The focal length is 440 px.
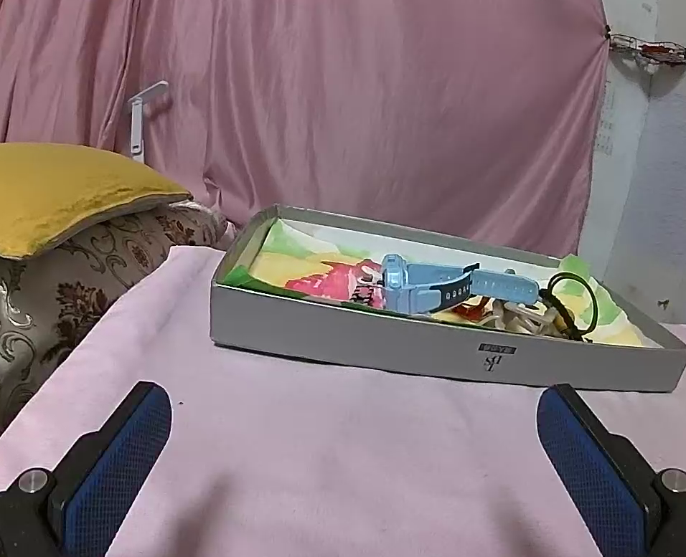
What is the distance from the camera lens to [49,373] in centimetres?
44.3

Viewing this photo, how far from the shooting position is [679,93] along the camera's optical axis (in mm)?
1079

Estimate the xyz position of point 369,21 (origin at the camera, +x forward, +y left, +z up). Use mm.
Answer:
(1195, -77, 789)

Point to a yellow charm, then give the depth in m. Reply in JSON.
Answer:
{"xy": [562, 321], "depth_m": 0.310}

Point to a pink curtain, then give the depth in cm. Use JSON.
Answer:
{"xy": [326, 14], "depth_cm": 119.6}

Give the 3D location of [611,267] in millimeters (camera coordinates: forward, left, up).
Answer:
(1438, -1002, 33)

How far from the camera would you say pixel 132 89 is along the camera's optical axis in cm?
124.5

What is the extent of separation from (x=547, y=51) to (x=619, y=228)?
704 millimetres

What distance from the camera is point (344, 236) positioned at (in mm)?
465

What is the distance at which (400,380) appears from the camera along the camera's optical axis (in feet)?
0.794

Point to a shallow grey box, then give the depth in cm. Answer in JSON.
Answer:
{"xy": [434, 348], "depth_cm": 23.8}

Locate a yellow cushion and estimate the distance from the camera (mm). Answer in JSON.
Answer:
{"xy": [18, 193], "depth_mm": 424}

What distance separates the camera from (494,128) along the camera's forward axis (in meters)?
1.289

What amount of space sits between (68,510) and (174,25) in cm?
153.0

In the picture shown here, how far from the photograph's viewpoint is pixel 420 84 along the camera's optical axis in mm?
1256

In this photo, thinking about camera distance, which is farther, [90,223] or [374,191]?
[374,191]

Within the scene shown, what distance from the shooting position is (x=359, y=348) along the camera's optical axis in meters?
0.239

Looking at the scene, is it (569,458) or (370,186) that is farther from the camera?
(370,186)

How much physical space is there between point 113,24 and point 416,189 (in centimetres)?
117.3

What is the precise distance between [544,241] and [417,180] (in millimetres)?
497

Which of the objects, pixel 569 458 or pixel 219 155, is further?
pixel 219 155

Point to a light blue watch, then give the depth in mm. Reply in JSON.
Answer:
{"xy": [423, 290], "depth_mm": 279}
